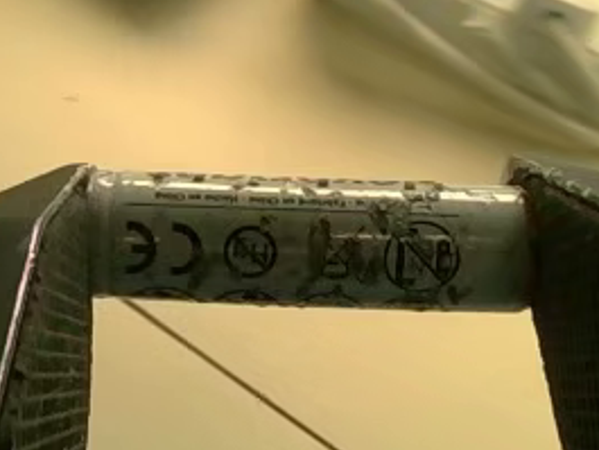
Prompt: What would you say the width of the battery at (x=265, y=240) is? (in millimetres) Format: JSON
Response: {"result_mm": 13}

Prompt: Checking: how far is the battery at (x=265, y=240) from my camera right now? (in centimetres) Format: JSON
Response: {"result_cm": 9.4}

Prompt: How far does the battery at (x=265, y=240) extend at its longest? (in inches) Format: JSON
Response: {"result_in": 1.8}

